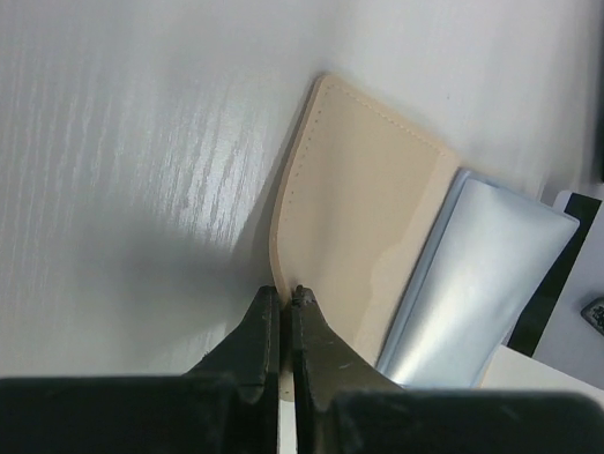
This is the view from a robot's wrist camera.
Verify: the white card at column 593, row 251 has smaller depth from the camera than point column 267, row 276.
nope

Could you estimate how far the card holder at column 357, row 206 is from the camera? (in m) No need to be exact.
around 0.16 m

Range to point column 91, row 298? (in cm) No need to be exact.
around 12 cm

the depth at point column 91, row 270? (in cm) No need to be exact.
around 12 cm

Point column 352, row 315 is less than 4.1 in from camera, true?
nope

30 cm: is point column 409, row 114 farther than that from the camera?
nope

